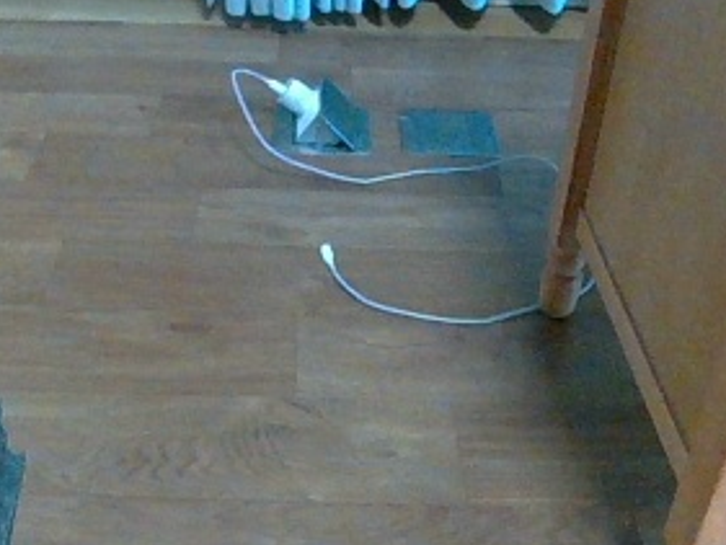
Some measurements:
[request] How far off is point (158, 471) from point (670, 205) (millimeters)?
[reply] Around 439 mm
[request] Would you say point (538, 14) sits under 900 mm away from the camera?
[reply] No
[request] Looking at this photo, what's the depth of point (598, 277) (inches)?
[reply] Around 34.6 in
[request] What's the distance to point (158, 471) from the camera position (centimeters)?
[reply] Around 82.1 cm
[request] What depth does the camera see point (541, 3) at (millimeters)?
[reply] Around 1612 mm
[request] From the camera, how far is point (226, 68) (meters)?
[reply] Around 1.409 m
